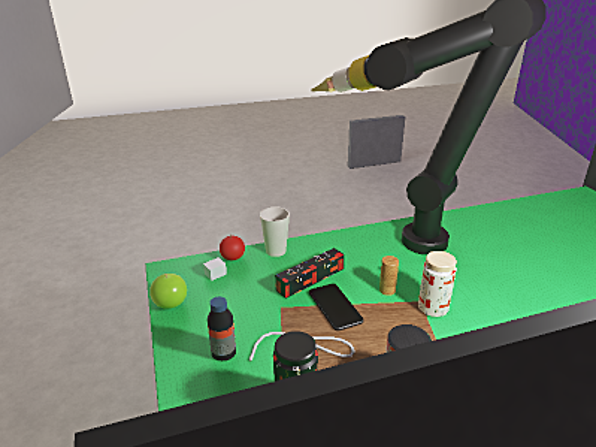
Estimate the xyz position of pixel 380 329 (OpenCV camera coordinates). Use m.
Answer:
(0.169, 0.217, 1.004)

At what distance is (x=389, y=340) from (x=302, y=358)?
162 mm

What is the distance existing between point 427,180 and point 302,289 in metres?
0.39

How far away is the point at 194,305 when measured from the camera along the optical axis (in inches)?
42.38

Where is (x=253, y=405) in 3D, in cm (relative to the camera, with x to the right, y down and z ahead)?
(-2.7, 11.2, 30.5)

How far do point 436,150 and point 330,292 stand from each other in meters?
0.41

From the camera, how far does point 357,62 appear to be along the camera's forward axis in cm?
109.6

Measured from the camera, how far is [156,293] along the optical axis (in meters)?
1.03

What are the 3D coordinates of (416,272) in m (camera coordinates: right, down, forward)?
(0.284, 0.118, 1.173)

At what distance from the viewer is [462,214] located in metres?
1.42

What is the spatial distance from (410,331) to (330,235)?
51.7 cm

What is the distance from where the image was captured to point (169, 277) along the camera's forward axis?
104.8 cm

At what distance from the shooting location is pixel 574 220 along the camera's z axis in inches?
54.46

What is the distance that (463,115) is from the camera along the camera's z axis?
41.21 inches

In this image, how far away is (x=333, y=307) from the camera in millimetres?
1053

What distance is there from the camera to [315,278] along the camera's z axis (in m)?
1.13
